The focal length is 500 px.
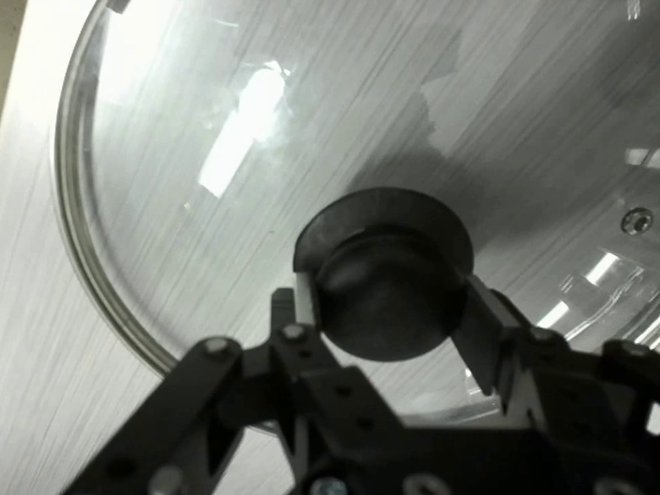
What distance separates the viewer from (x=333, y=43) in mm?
168

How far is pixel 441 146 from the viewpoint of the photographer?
188 millimetres

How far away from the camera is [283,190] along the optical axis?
0.198 metres

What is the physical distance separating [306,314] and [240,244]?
0.085 metres

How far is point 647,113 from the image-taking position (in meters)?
0.180

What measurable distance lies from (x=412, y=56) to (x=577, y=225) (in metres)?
0.095

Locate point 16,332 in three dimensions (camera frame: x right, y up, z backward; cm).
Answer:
(-16.1, -4.4, -24.7)

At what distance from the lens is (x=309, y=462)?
10.6 centimetres

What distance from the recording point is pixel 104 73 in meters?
0.174

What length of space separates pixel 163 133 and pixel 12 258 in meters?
0.102

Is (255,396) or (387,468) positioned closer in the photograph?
(387,468)

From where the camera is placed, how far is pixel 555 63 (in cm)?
17.1

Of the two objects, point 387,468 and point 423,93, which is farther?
point 423,93

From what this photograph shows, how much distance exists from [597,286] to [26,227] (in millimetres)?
246

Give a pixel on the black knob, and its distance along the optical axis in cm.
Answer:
[388, 282], 15.4 cm

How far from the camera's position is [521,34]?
6.55 inches

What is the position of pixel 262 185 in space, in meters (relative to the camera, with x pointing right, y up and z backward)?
(-0.027, 0.025, -0.197)

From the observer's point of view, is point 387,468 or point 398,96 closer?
point 387,468
